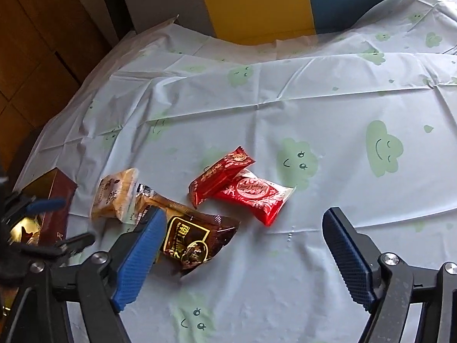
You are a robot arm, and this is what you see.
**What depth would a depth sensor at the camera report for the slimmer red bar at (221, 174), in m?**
Approximately 0.240 m

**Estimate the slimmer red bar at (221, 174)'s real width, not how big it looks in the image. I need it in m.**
Approximately 0.026 m

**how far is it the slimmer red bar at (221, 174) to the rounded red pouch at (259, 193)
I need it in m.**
Approximately 0.046 m

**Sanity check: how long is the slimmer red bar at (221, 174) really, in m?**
Approximately 0.077 m

